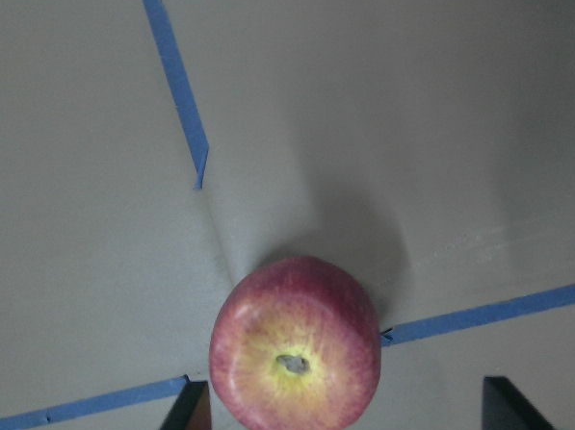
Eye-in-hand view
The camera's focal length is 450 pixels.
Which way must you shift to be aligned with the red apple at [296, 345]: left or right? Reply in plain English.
Pretty sure it's left.

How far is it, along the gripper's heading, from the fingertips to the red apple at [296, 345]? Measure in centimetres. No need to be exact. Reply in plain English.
Estimated 1 cm.

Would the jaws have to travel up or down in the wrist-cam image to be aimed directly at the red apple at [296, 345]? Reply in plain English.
The answer is up.

